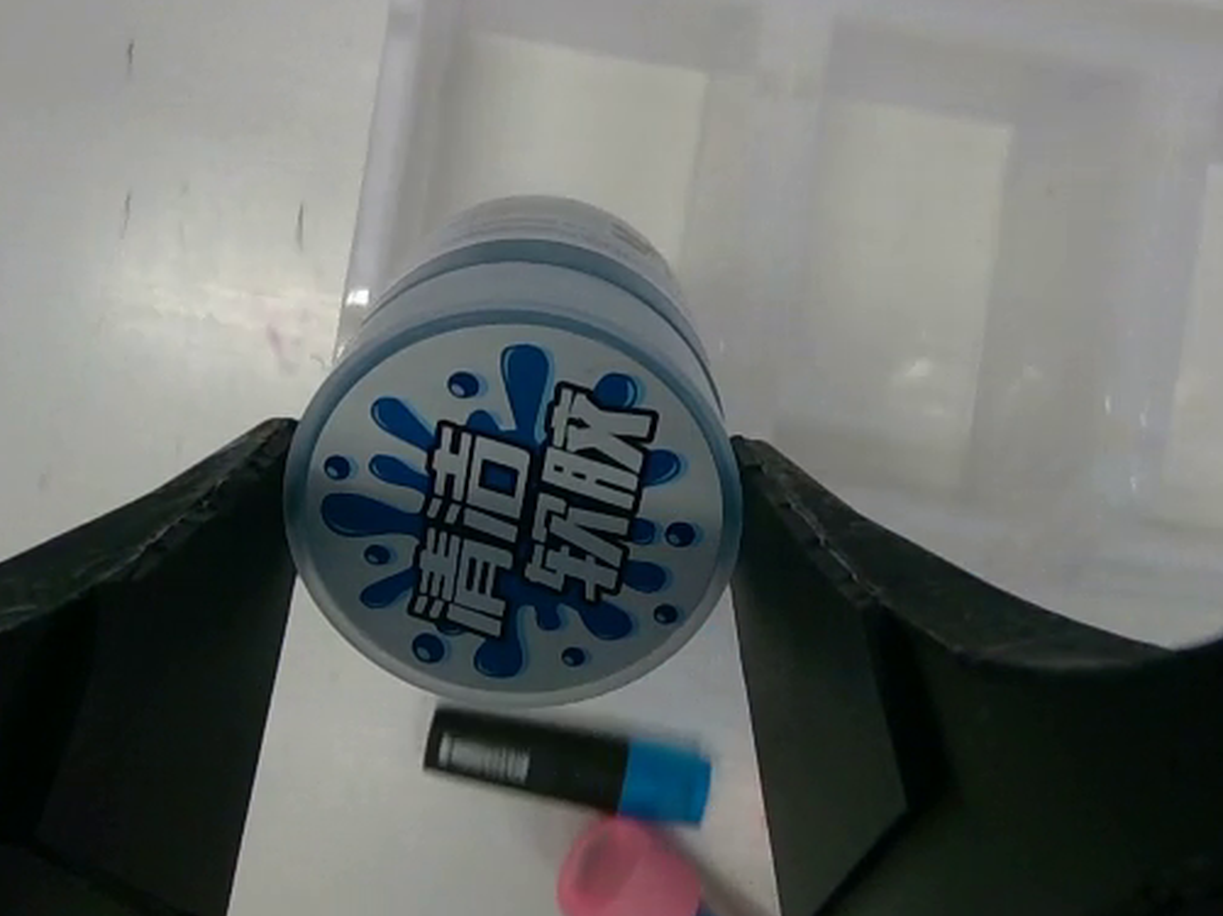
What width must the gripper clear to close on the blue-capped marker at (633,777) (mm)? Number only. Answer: 25
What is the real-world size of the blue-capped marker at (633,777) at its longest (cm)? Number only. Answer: 10.5
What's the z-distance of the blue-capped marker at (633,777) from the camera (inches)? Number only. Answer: 13.7
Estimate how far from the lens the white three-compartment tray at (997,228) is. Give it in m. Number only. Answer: 0.364
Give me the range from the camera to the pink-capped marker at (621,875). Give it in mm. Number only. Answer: 331
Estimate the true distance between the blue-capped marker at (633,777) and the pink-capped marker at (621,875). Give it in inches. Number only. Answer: 1.3
